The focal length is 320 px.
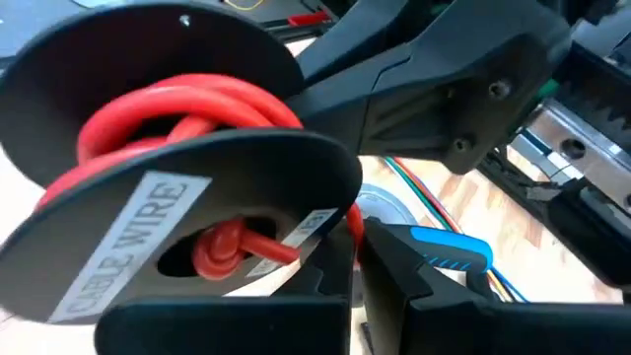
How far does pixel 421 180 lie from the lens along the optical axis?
0.508 m

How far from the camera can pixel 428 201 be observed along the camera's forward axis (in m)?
0.477

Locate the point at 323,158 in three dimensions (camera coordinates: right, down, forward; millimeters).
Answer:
(1, -5, 65)

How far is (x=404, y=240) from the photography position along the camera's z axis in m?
0.273

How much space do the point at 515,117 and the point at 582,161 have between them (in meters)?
0.025

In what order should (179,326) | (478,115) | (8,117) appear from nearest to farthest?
(179,326) → (8,117) → (478,115)

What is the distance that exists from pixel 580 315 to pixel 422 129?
0.080 m

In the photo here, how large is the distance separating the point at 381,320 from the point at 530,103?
0.077 meters

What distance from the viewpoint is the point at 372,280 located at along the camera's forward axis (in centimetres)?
8.1

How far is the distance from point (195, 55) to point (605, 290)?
71.7 centimetres

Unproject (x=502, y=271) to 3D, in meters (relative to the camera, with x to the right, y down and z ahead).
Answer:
(0.262, 0.129, 0.451)

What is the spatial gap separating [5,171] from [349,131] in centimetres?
33.3

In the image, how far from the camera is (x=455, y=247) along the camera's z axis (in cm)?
27.7

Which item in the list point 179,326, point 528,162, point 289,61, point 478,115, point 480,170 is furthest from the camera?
point 528,162

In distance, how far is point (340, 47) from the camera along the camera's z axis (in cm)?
9.2

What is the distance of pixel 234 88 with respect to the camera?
0.064 meters

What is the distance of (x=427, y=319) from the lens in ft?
0.159

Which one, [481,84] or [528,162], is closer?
[481,84]

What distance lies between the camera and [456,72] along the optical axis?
0.269 ft

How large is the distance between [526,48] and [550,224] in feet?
0.209

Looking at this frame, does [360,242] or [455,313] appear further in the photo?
[360,242]

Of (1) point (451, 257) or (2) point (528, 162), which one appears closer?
(1) point (451, 257)

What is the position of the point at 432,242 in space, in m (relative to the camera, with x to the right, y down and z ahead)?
(0.098, 0.053, 0.275)
